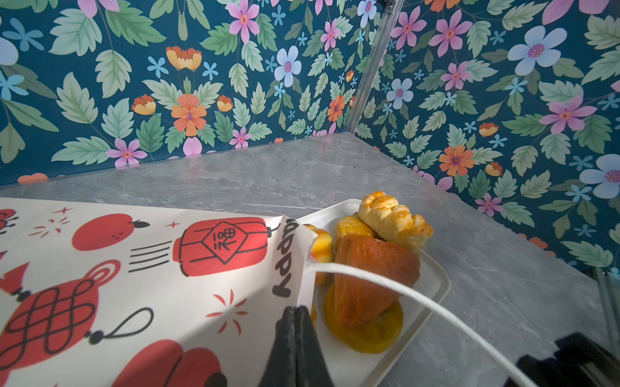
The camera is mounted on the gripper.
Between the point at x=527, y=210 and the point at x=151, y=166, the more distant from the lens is the point at x=527, y=210.
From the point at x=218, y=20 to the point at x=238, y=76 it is 10 centimeters.
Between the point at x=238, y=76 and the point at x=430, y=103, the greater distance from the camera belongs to the point at x=430, y=103.
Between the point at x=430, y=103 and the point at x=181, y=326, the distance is 78 centimeters.
